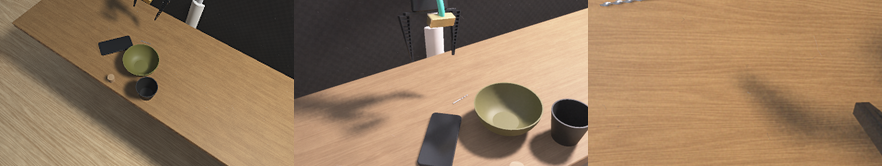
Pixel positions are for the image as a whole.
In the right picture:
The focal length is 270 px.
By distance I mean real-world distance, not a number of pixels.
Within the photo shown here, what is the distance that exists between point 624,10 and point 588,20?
1.08 inches

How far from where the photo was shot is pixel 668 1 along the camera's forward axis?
0.208 m

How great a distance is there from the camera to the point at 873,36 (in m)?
0.244

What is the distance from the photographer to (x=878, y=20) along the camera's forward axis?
0.797 feet

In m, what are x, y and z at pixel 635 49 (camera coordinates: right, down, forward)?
(-0.078, -0.026, 0.209)

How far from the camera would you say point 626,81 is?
211 millimetres

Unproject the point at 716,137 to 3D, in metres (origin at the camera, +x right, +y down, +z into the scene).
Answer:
(-0.016, 0.047, 0.231)

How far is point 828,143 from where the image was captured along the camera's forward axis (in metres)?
0.252

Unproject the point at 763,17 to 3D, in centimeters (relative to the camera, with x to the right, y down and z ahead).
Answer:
(2.4, -5.5, 22.3)

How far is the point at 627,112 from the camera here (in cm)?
21.5

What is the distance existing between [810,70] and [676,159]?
140 millimetres

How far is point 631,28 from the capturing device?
206 mm

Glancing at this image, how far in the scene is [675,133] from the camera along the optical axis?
0.224 meters

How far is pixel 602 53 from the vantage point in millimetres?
205
